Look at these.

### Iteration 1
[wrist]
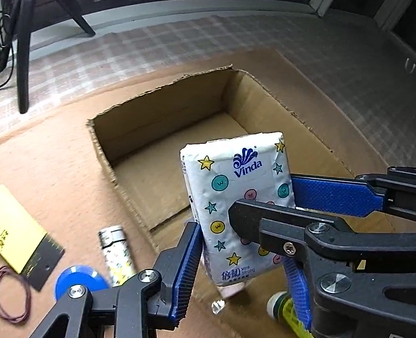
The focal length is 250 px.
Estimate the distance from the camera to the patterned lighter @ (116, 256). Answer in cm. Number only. 18.2
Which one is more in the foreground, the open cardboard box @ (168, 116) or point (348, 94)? open cardboard box @ (168, 116)
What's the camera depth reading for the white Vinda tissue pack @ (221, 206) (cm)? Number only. 11.4

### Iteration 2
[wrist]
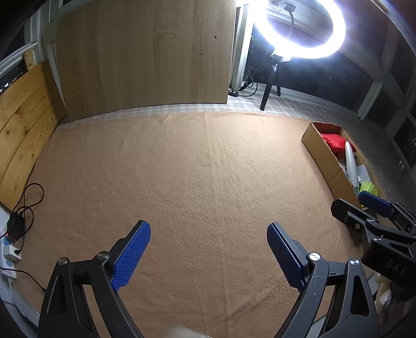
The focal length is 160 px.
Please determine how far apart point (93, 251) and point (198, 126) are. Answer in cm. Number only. 34.5
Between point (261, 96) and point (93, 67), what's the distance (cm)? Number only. 57.6
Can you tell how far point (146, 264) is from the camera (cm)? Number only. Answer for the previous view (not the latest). 19.2
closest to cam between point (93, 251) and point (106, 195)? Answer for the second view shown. point (93, 251)
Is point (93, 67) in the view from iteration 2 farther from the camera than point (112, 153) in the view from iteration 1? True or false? true
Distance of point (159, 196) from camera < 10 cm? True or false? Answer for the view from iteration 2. false
